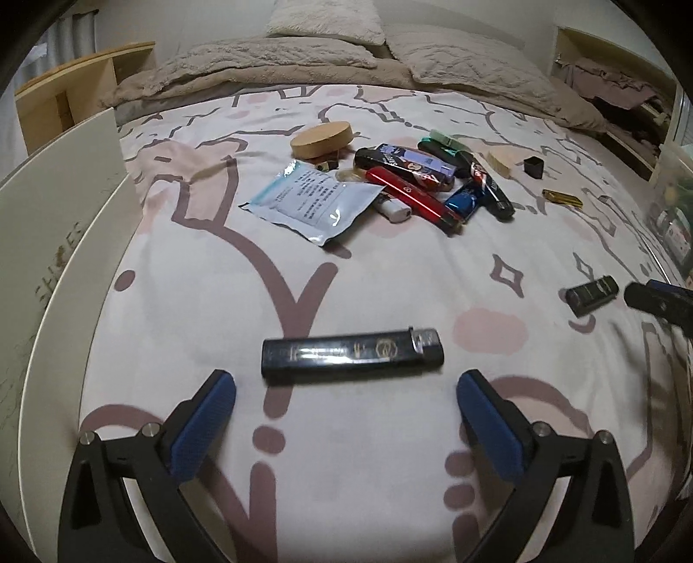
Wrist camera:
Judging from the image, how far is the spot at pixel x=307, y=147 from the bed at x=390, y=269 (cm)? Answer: 16.3
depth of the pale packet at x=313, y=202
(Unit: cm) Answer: 17.9
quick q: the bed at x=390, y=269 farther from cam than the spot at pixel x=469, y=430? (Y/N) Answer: Y
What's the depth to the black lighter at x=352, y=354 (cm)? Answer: 11.0
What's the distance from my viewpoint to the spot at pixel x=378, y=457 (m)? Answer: 0.089
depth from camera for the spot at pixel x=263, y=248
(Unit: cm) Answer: 16.0
